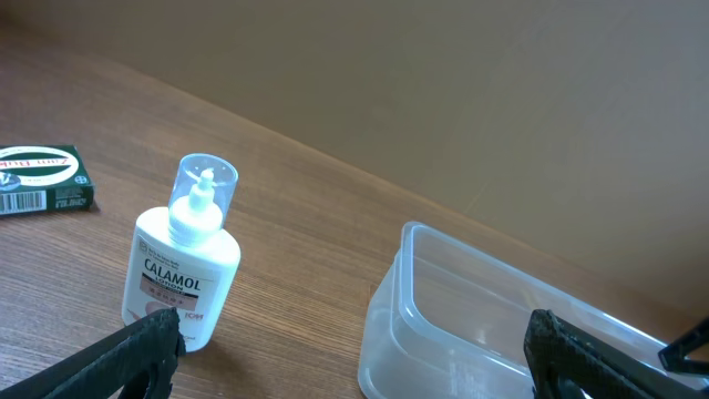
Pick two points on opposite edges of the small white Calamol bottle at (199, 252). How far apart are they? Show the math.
True size ≈ 5.8 cm
Opposite edges: (135, 231), (237, 265)
Size in pixels = sqrt((237 - 135)^2 + (265 - 231)^2) = 108 px
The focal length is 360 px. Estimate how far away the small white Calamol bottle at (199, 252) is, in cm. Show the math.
Distance = focal length * true size / size in pixels = 360 * 5.8 / 108 = 19.3 cm
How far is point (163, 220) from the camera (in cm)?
20.2
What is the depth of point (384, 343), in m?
0.249
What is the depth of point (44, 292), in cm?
23.5
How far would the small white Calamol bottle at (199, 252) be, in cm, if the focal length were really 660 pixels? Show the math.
Distance = focal length * true size / size in pixels = 660 * 5.8 / 108 = 35.4 cm
